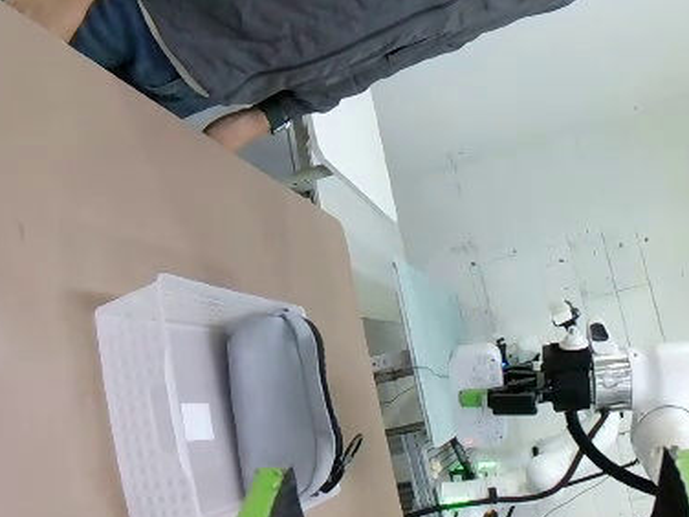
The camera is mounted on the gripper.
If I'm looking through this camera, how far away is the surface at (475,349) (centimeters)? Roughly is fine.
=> I'd say 86 centimeters.
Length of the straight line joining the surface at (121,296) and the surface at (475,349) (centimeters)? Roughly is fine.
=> Best guess: 48 centimeters.
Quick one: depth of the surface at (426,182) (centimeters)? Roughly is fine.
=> Its depth is about 387 centimeters.
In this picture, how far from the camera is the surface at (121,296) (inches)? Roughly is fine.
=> It's roughly 22 inches from the lens.
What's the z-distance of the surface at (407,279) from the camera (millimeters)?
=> The surface at (407,279) sits about 2116 millimeters away.
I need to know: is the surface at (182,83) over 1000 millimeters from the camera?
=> No.
